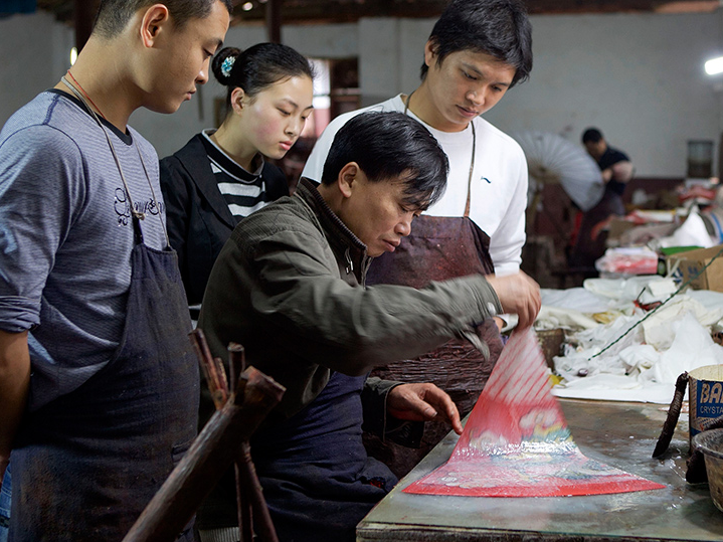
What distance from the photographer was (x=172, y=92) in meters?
1.51

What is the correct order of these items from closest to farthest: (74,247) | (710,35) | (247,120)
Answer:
1. (74,247)
2. (247,120)
3. (710,35)

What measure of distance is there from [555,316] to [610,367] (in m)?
0.72

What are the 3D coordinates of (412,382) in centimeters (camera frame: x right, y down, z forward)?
(14, 31, 229)

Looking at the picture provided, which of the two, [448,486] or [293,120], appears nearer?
[448,486]

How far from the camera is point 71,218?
4.46ft

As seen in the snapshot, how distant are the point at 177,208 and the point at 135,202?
0.95 meters

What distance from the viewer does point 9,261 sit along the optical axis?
50.0 inches

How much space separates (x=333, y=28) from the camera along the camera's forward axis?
43.6 ft

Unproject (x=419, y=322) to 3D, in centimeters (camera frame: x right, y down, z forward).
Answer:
(10, 9, 138)

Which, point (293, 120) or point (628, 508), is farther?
point (293, 120)

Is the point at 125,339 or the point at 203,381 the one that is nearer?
the point at 125,339

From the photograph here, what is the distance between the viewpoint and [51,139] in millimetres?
1330

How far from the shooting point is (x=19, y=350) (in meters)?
1.32

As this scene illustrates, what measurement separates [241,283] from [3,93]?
12.9 meters

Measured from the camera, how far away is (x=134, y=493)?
1440mm

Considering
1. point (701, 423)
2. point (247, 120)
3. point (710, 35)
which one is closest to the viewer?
point (701, 423)

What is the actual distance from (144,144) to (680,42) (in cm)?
1243

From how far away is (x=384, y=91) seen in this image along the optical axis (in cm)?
1302

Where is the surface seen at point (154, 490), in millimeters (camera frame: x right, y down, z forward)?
(-368, 389, 1467)

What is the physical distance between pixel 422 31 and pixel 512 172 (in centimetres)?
1077

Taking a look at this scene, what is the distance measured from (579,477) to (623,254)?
3634mm

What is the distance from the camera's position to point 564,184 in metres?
7.46
